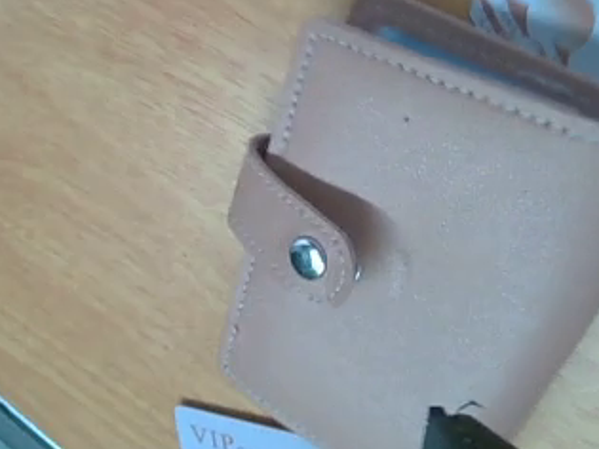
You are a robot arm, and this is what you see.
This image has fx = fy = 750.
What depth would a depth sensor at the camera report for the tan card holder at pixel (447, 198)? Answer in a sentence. The depth of the tan card holder at pixel (447, 198) is 15.2 cm.
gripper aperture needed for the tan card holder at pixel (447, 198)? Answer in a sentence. A gripper closing on the tan card holder at pixel (447, 198) needs an opening of about 7.7 cm.
